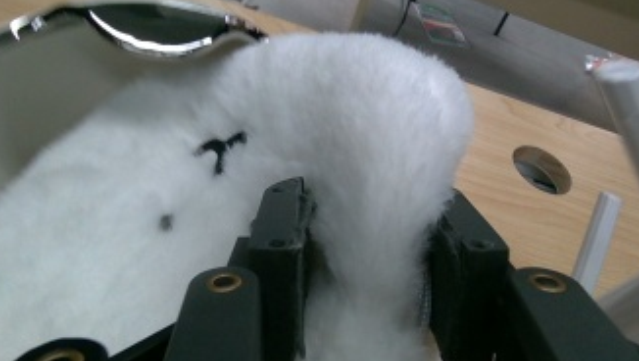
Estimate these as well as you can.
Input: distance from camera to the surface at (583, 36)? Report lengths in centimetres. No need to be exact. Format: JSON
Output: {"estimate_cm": 134}
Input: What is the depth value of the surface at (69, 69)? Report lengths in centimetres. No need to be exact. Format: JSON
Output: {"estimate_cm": 12}
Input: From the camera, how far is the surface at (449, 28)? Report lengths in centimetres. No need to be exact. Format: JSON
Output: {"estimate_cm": 183}
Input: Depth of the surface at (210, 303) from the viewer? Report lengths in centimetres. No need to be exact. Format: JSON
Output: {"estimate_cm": 6}
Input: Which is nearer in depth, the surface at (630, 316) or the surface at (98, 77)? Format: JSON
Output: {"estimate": "surface at (630, 316)"}
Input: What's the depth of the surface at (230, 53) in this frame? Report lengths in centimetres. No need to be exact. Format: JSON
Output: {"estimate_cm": 12}
